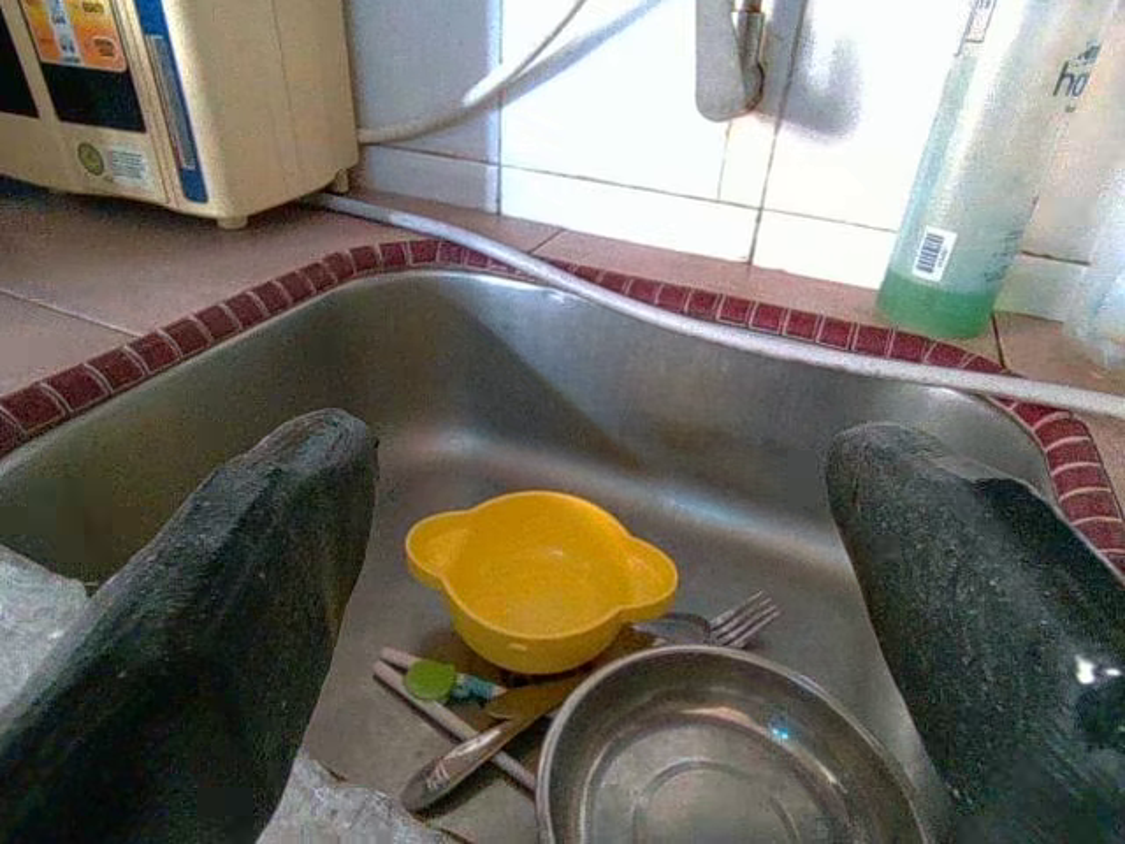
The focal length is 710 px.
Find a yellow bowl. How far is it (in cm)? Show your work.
Location: (540, 575)
Edges: (454, 622), (614, 520)
Apparent size = sqrt((614 - 454)^2 + (622 - 520)^2) = 190 px
Actual size: about 10.8 cm
Distance = focal length * actual size / apparent size = 710 * 10.8 / 190 = 40.4 cm
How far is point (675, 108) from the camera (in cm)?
44.8
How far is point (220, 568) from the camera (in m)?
0.062
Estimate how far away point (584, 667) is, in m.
0.371
